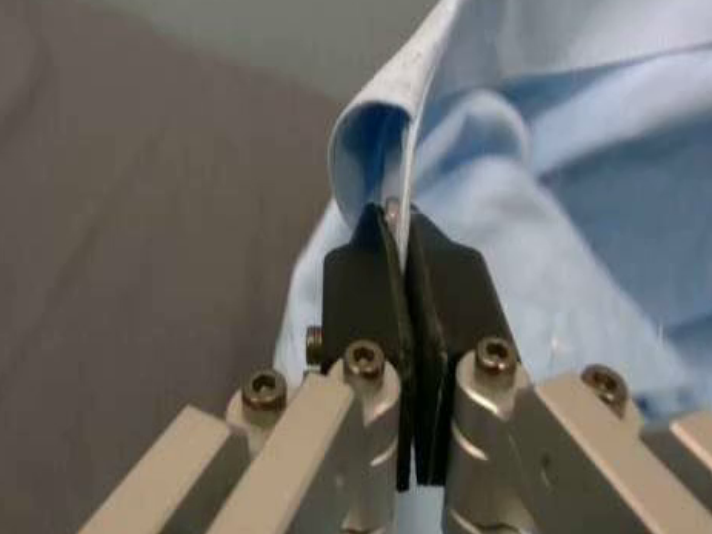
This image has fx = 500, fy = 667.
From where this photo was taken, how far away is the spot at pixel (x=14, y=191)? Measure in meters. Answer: 0.298 m
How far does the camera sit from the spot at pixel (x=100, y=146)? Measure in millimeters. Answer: 345 mm
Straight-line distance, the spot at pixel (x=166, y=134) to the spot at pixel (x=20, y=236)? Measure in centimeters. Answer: 12.2 cm
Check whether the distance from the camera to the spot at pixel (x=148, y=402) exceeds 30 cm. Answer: nope
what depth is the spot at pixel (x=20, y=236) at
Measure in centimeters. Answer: 28.1 cm
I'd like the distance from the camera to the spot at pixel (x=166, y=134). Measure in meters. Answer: 0.373 m
